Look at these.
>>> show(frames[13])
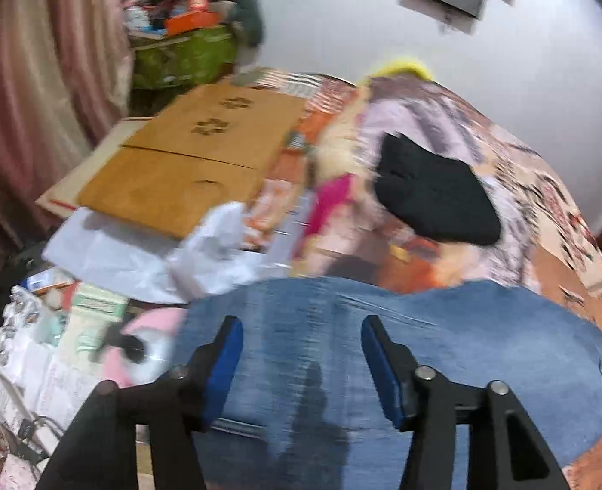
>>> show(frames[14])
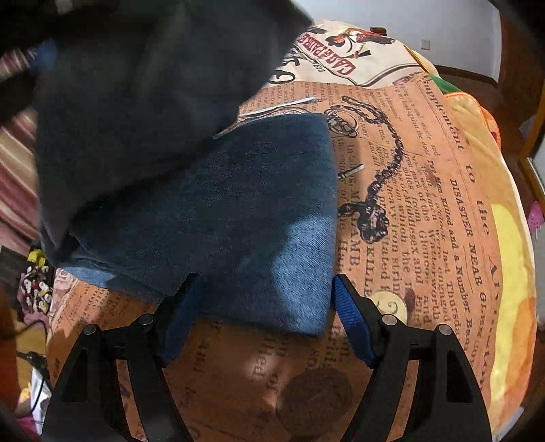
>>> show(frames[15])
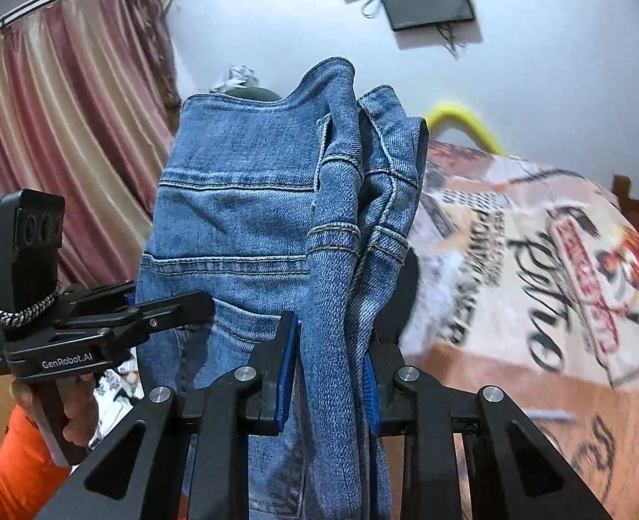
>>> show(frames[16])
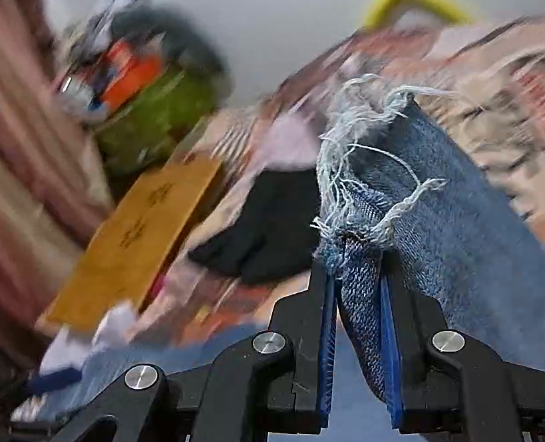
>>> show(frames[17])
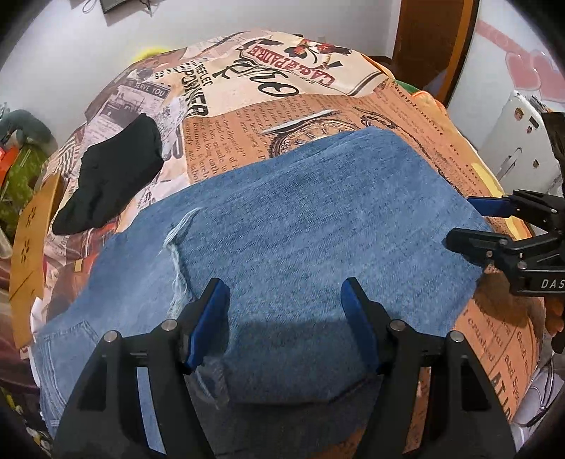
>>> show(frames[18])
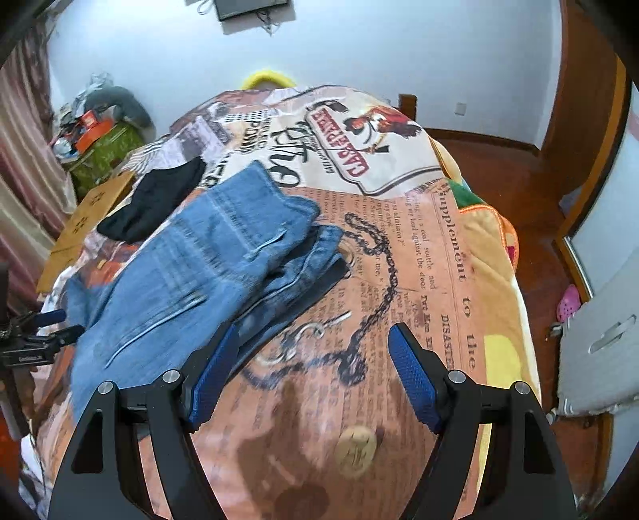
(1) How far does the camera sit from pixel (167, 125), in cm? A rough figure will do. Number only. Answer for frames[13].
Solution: 48
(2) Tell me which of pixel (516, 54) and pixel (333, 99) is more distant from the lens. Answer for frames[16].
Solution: pixel (333, 99)
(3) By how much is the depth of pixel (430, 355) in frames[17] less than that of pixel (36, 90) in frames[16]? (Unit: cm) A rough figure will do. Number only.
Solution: 157
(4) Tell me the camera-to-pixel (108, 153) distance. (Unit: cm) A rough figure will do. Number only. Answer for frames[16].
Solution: 184
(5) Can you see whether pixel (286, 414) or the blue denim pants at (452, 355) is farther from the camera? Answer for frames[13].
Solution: blue denim pants at (452, 355)
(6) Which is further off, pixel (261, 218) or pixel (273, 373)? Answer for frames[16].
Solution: pixel (261, 218)
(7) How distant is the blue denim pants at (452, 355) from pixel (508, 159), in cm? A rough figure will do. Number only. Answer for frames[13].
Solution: 61
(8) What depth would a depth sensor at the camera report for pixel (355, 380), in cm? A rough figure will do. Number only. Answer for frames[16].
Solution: 31
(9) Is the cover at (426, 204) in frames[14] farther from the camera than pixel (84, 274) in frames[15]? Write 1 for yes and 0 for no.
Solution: 0
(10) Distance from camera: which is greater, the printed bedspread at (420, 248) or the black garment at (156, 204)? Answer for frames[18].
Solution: black garment
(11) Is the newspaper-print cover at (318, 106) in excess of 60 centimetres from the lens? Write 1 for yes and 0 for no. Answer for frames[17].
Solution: 0
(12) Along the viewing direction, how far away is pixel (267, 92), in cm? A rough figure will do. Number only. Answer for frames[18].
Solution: 62
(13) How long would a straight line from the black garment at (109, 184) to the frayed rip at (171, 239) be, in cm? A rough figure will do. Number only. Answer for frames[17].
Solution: 28
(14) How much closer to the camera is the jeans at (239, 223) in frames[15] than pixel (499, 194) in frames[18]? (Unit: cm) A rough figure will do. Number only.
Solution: 92
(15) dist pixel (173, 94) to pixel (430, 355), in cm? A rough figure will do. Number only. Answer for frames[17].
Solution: 58
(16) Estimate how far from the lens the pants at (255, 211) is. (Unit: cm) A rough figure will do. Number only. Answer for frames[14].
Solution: 13
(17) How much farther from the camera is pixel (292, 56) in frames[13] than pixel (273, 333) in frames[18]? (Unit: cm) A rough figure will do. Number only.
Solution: 103
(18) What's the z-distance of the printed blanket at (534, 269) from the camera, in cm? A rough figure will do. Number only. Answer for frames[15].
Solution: 36
